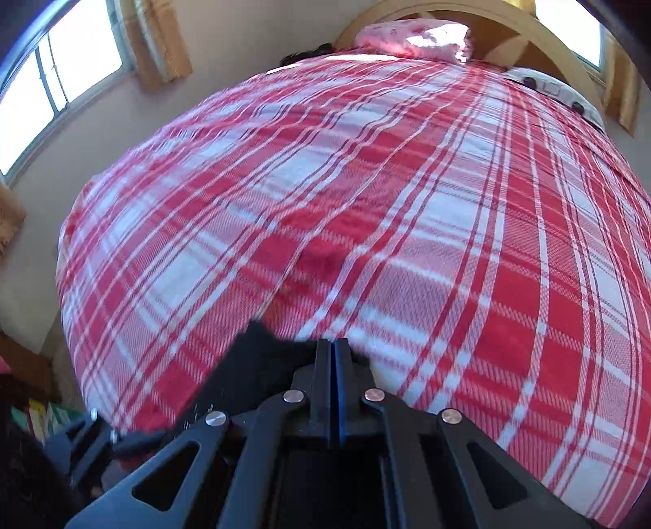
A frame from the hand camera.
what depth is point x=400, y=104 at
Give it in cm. 32.0
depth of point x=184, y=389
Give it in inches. 5.2
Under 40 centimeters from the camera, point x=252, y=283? yes
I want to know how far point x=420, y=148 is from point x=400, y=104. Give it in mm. 159
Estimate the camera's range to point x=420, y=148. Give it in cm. 24.0
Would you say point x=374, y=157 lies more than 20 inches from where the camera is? no
